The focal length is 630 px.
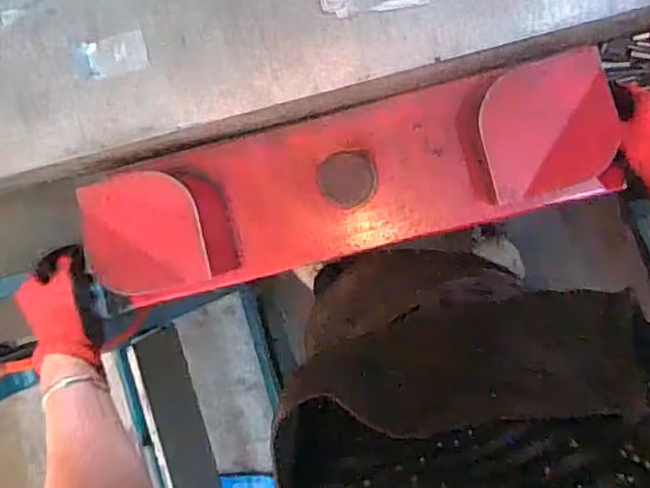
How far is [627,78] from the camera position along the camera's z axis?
0.760m

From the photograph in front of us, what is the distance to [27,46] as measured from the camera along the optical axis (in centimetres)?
61.8

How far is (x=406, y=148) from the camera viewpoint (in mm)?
666

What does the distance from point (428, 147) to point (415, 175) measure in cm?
3.4

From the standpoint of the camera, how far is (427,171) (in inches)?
26.11

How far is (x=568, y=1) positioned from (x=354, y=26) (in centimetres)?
19.0

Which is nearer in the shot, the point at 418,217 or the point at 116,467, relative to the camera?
the point at 116,467

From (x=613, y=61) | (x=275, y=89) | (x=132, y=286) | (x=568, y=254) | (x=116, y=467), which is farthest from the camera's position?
(x=568, y=254)

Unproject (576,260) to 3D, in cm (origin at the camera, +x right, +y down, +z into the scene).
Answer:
(54.6, 3.5, 134.5)

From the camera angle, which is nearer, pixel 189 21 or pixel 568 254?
pixel 189 21

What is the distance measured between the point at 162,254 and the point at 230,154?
12.8 cm

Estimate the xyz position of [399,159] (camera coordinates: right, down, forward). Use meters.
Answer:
(0.081, -0.091, 0.668)

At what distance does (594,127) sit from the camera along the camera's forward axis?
553mm

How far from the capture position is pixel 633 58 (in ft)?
2.471

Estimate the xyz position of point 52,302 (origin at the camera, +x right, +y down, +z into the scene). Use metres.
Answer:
(-0.255, 0.053, 0.615)

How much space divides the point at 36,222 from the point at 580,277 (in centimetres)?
110.2

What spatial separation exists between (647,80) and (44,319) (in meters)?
0.737

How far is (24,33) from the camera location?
617mm

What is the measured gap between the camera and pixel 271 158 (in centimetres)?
68.7

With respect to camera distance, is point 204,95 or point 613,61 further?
point 613,61

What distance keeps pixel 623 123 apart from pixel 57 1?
0.549 m

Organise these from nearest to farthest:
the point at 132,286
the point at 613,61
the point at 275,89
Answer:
the point at 275,89 < the point at 132,286 < the point at 613,61

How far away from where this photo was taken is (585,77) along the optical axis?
552mm
